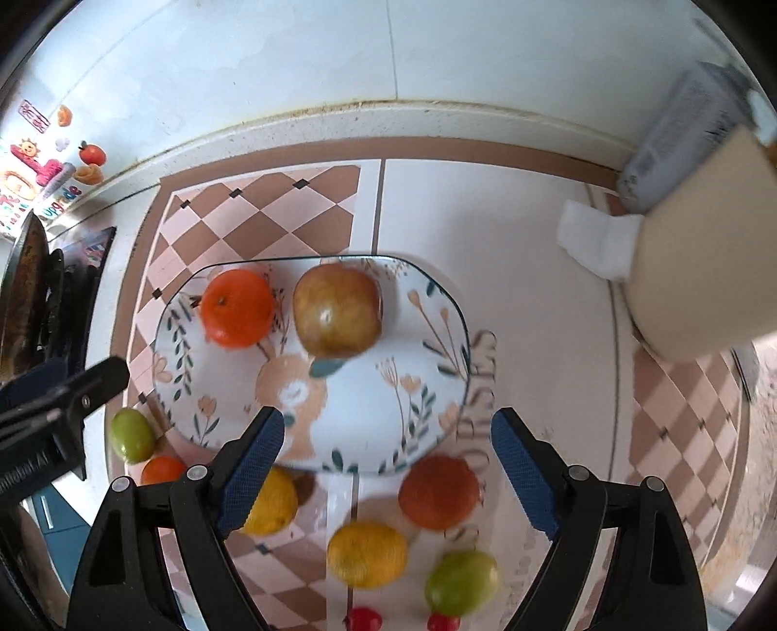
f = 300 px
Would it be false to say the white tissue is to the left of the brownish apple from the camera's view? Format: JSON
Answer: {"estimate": "yes"}
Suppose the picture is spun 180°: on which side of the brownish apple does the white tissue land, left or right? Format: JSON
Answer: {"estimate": "left"}
